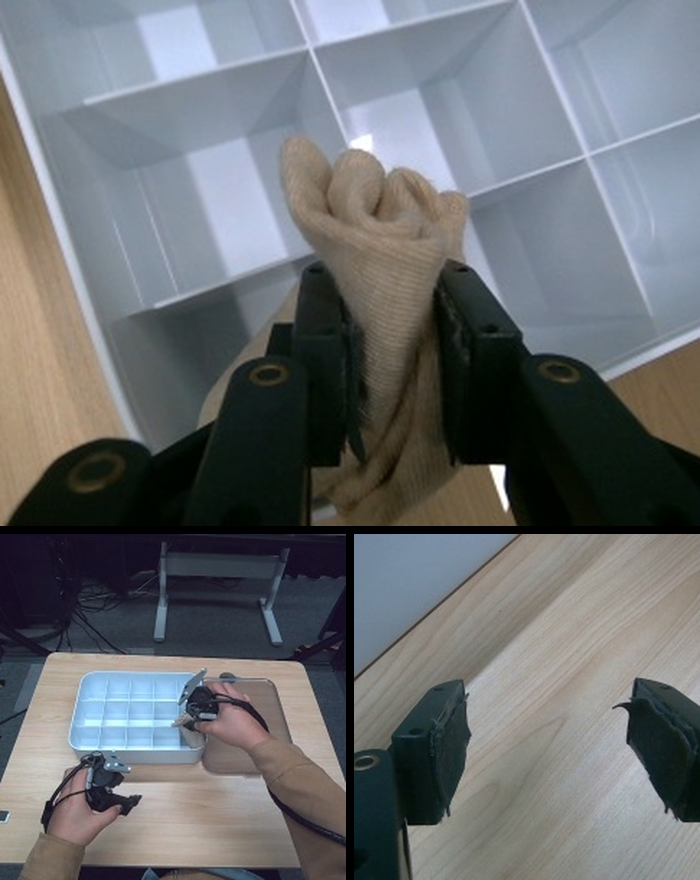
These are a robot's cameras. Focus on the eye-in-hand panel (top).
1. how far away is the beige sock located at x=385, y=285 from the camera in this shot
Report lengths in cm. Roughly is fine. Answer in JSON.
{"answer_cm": 8}
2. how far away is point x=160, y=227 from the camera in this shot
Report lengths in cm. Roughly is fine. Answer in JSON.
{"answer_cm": 18}
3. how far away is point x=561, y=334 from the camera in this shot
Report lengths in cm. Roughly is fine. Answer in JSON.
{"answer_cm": 19}
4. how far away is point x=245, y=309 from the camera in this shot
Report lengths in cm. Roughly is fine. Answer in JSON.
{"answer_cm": 19}
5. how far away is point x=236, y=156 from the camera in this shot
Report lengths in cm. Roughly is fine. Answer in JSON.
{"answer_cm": 19}
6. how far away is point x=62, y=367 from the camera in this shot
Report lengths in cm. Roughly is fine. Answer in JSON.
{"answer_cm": 18}
